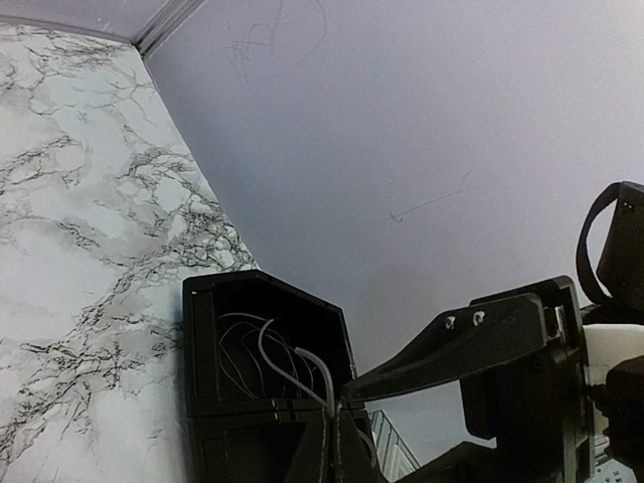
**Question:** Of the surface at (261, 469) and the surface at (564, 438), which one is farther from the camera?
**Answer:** surface at (261, 469)

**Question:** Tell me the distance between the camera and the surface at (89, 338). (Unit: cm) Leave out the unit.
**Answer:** 19.9

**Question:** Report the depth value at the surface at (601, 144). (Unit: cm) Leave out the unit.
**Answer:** 32.4

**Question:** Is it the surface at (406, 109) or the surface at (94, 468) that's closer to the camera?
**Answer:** surface at (94, 468)

